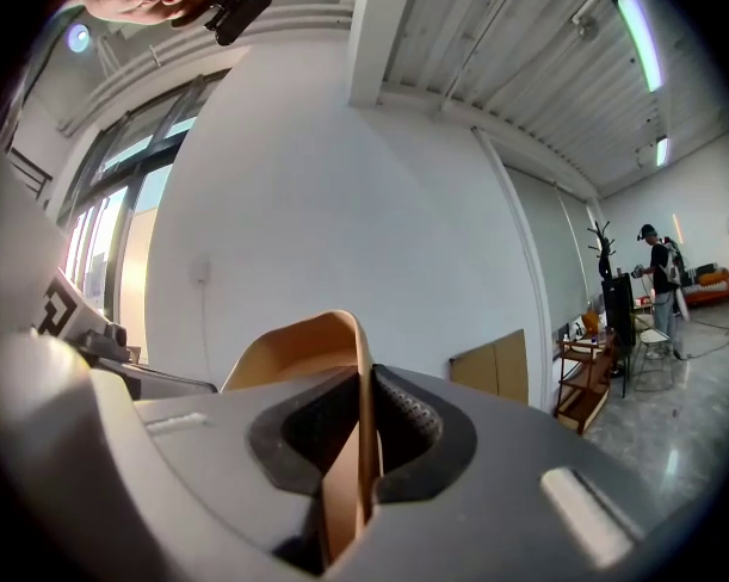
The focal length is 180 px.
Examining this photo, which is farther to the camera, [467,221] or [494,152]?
[494,152]

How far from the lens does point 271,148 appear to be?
0.769 metres

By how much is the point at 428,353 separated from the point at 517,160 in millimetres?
2234

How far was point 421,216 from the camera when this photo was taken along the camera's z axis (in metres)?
0.860

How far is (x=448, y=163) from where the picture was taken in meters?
0.968

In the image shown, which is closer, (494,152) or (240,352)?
(240,352)

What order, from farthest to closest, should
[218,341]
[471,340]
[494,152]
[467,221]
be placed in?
[494,152], [467,221], [471,340], [218,341]

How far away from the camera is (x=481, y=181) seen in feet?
3.324

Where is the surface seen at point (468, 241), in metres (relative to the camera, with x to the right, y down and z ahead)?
(0.580, -0.273, 0.898)

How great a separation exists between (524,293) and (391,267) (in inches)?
37.24

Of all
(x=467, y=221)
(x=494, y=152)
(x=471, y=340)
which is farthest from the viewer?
(x=494, y=152)

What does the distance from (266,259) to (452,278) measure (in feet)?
2.849

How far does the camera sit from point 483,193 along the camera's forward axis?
99.6 centimetres

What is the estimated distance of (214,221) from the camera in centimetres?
67.9

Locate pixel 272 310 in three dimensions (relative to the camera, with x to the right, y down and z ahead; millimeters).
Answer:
(-367, 81, 678)

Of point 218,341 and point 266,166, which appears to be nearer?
point 218,341

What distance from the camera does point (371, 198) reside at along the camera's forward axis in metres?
0.821

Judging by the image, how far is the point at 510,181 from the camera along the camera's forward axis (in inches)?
41.32

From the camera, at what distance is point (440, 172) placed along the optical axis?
94.1 centimetres

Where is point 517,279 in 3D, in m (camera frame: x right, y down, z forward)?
(0.980, -0.063, 0.946)

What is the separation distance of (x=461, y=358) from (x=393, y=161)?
1.106m

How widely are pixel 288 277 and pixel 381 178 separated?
688 millimetres

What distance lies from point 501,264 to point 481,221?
29.4 cm
